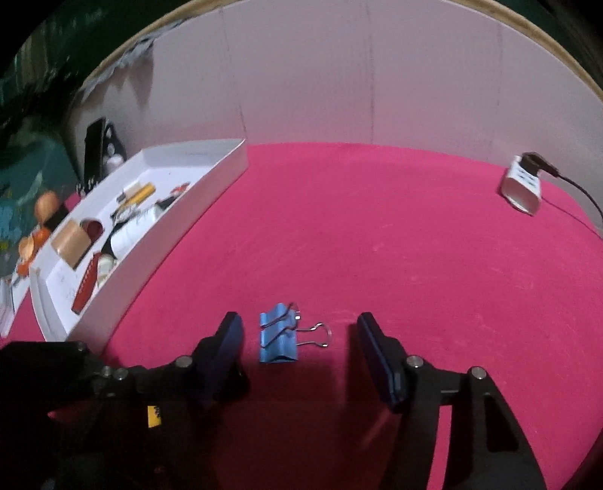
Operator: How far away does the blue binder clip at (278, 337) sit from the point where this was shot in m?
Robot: 0.12 m
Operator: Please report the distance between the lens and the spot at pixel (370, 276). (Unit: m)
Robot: 0.16 m
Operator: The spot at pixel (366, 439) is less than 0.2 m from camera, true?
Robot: yep
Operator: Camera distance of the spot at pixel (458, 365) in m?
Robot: 0.10 m
